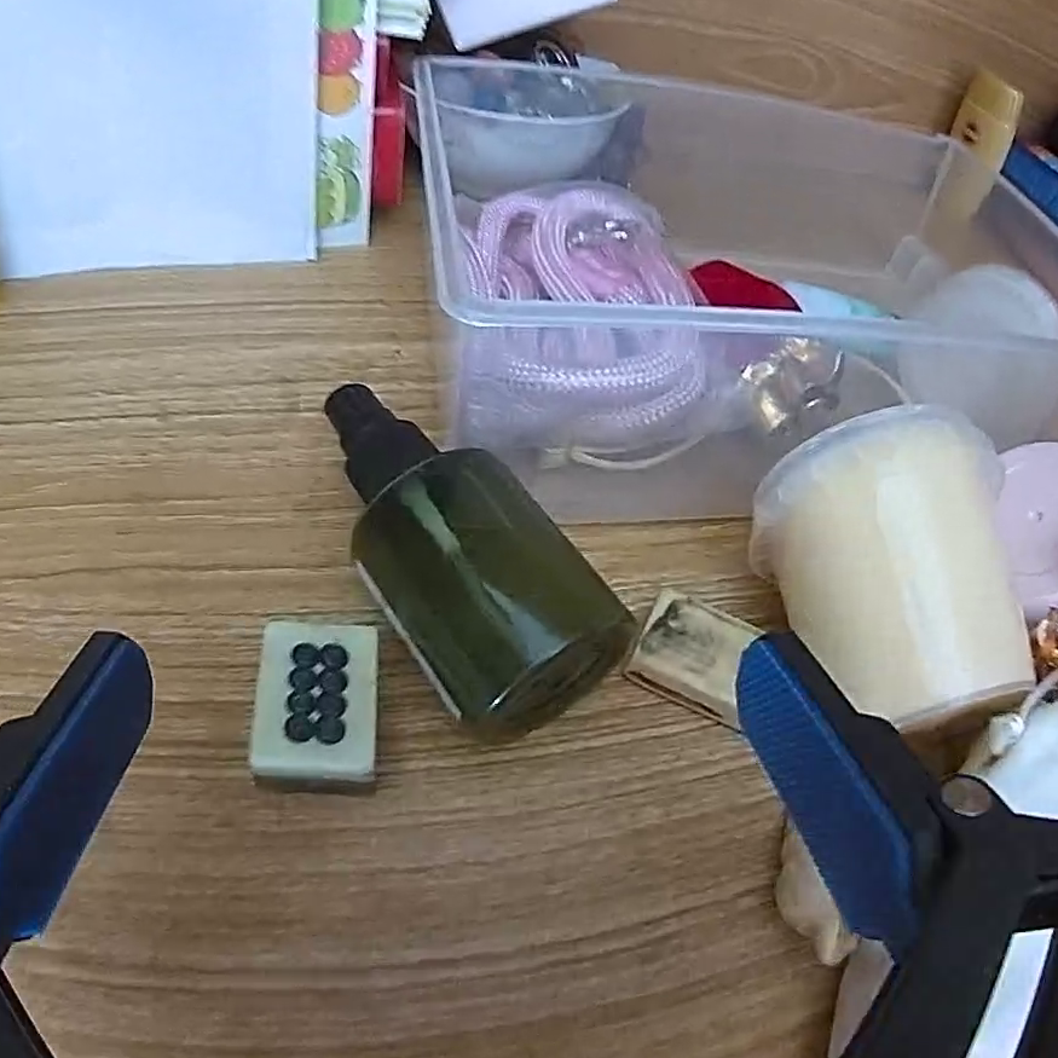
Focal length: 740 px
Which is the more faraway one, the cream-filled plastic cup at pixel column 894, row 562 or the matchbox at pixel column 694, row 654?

I'd go with the matchbox.

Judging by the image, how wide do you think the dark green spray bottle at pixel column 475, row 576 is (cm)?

I'd estimate 3.8 cm.

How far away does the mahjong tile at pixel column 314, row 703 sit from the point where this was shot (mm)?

Depth: 139 mm.

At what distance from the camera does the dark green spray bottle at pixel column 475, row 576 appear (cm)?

13.8 cm from the camera.

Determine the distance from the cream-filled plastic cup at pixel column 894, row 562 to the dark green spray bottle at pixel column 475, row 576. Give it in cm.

About 8.3 cm apart.

